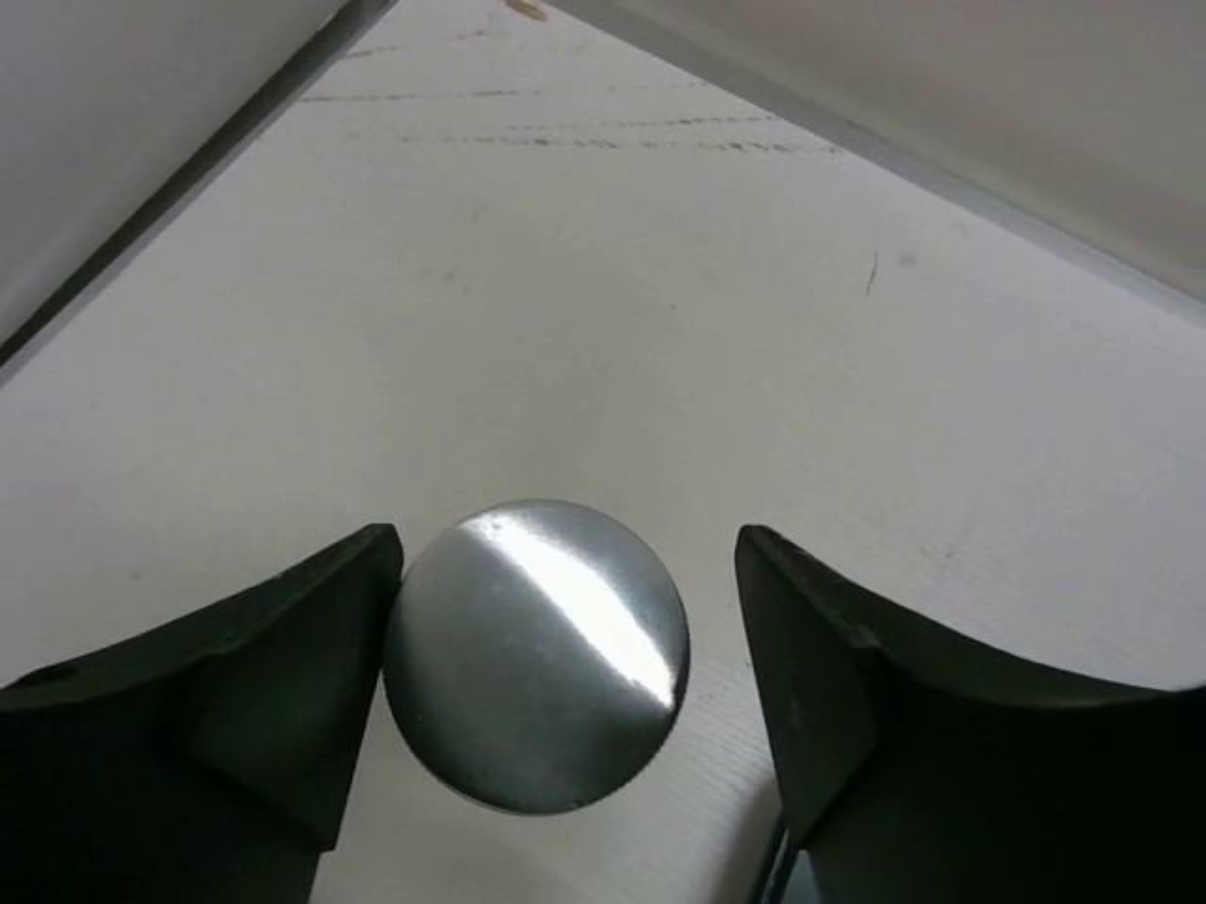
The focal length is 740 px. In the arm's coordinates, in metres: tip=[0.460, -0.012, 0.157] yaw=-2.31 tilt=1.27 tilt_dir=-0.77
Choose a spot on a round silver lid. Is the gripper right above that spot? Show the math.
Round silver lid: pixel (537, 656)
Where the gripper would land: (565, 544)
Offset right in the image ≈ -0.005 m
Offset up in the image ≈ -0.022 m
Image right, in the arm's axes = (cos(yaw), sin(yaw)) = (cos(-2.31), sin(-2.31)) = (-0.674, -0.739)
Image up, in the arm's axes = (-sin(yaw), cos(yaw)) = (0.739, -0.674)
Move = offset right * image right + offset up * image up = -0.005 * (-0.674, -0.739) + (-0.022) * (0.739, -0.674) = (-0.013, 0.019) m
New position = tip + move = (0.460, -0.012) + (-0.013, 0.019) = (0.447, 0.007) m
Distance to move = sqrt((-0.013)^2 + 0.019^2) = 0.023 m
Lined up (within 0.02 m)? 0.023 >= 0.02, so no
